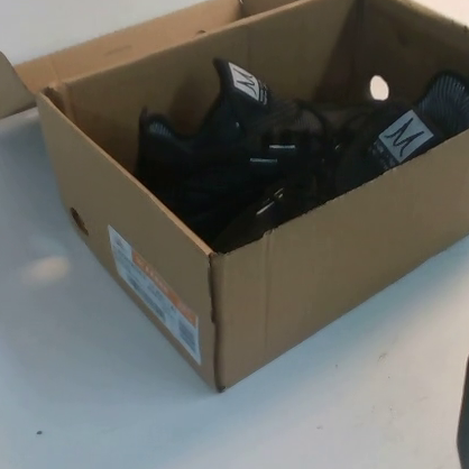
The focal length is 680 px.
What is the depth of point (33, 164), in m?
0.615
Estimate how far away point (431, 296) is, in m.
0.499
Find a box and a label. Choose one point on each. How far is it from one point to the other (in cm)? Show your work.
Box: at (315, 37), depth ≈ 58.6 cm
Label: at (136, 273), depth ≈ 45.8 cm
Difference across the image ≈ 24.0 cm
Depth difference = 58.6 - 45.8 = 12.8 cm
Distance = √(difference across the image² + depth difference²) = √(24.0² + 12.8²) = 27.2 cm
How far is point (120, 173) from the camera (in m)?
0.398
